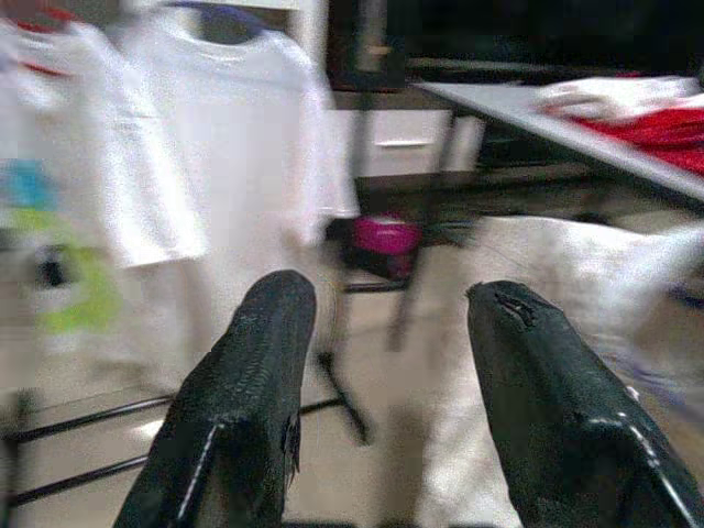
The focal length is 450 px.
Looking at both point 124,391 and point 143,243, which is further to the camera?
point 124,391

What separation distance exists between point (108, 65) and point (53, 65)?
0.239 feet

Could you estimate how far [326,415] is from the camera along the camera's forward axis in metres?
0.98

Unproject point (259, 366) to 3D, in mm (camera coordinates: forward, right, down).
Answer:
(70, -15, 16)

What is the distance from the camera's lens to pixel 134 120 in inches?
21.63

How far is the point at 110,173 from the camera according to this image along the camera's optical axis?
55.3cm

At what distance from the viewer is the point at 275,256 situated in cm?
76.0

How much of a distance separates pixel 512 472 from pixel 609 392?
0.03 meters

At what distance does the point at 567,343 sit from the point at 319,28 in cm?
117.4

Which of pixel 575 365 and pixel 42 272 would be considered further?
pixel 42 272

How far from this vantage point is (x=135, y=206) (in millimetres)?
568

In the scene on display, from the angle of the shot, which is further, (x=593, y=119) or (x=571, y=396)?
(x=593, y=119)

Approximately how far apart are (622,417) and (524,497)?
24 mm

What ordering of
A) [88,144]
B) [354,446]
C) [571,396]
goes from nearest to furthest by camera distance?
[571,396]
[88,144]
[354,446]

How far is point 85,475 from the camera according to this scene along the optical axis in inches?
31.78

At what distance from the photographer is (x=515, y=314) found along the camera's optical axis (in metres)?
0.08

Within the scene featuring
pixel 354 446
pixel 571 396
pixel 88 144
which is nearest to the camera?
pixel 571 396

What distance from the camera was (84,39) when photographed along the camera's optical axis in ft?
1.66

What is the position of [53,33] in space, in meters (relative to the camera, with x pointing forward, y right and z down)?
(0.524, -0.355, -0.270)

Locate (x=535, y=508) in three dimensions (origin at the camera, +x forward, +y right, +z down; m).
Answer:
(0.070, 0.028, 0.039)

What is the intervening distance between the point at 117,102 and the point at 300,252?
1.089 feet

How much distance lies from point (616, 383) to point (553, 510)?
2.1 cm

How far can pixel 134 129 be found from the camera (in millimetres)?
549
